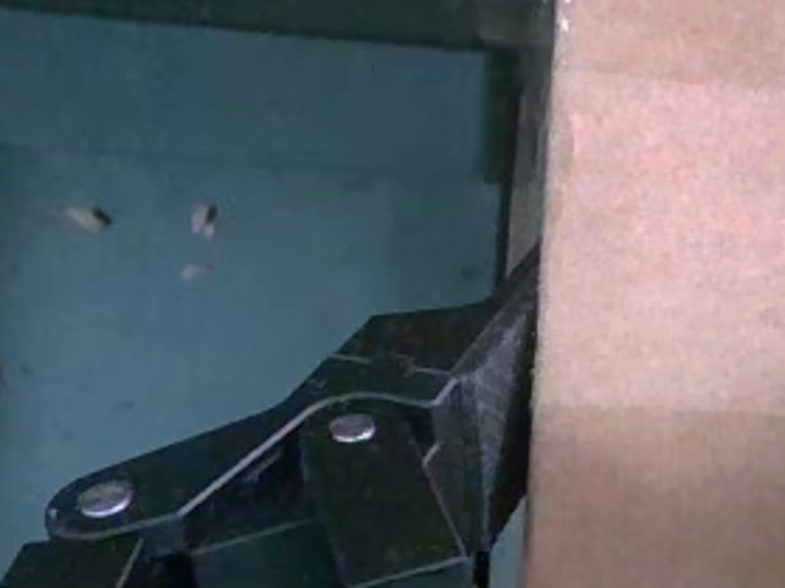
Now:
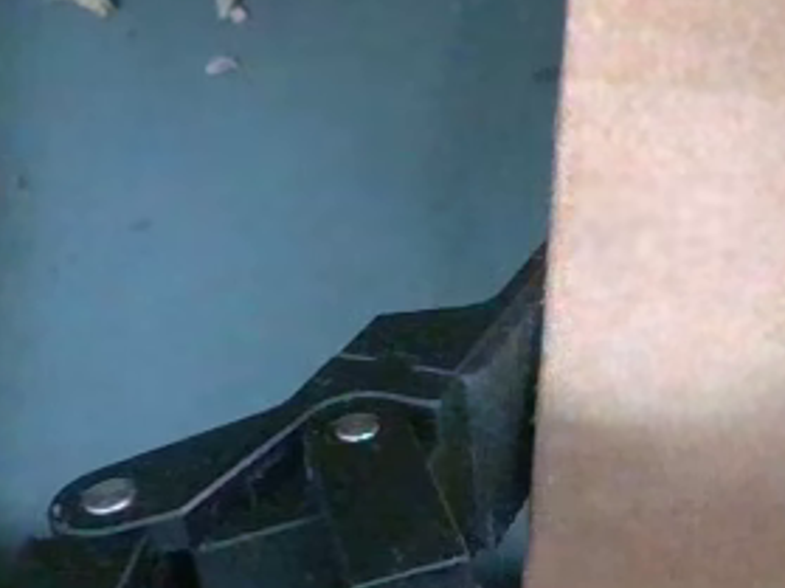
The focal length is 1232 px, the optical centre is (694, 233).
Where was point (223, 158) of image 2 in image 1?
[195, 349]
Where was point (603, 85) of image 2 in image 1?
moved
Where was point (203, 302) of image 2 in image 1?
hidden
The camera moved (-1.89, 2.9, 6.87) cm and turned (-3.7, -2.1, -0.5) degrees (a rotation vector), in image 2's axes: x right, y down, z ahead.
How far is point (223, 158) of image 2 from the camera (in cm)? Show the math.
In image 1: (195, 349)
Lens distortion: small
With the camera's turn undone = (195, 349) rotated by (3.7, 2.1, 0.5) degrees = (248, 264)
Shift in y = 264 - 158 = 106 px
Pixels from centre = 264 - 233 = 31 px
Depth = (focal length * move down - pixels from centre * move ahead) / shift = (1232 * 2.9 - 31 * 6.87) / 106 = (3572.8 - 212.97) / 106 = 3359.83 / 106 = 31.7 cm
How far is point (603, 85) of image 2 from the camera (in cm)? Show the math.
In image 1: it moved, so can't triangulate
Estimated depth: about 13.9 cm
